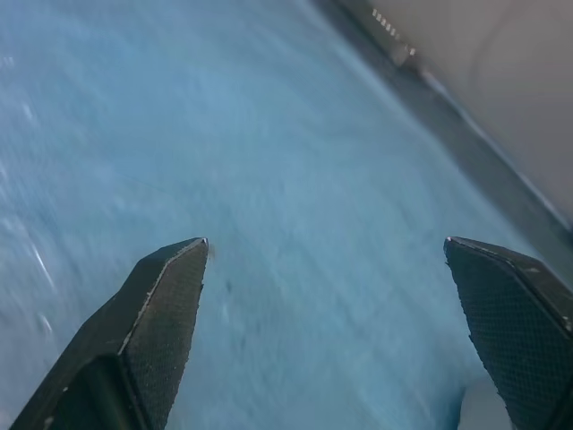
the camera and the surface at <273, 262> less than 0.4m apart? Return a boolean. true
How far is the surface at <352, 186> from where the picture was taken in m? Number only. 0.317
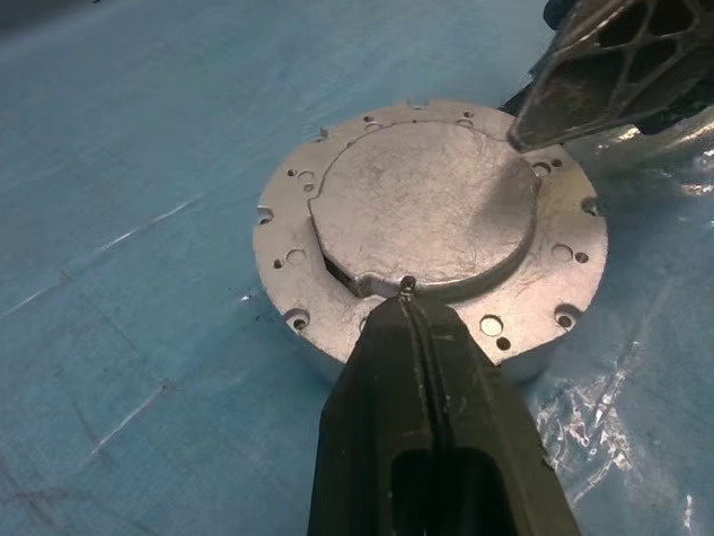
the camera and the surface at <124, 390> less than 0.09m apart? Return a boolean. false
How far is the surface at <378, 298> from where the picture was taken in m? Number only. 0.111
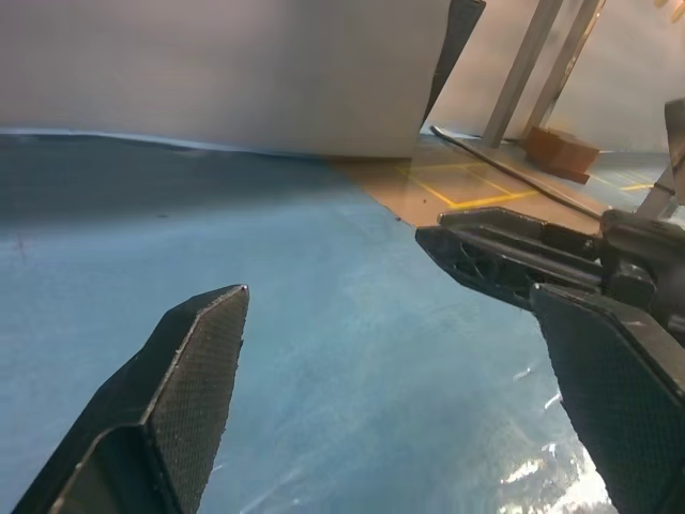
the camera and the surface at <392, 380> less than 0.2m apart? Return a boolean. false
How far is the surface at <308, 346> from where the picture was taken in m? Number only. 0.323
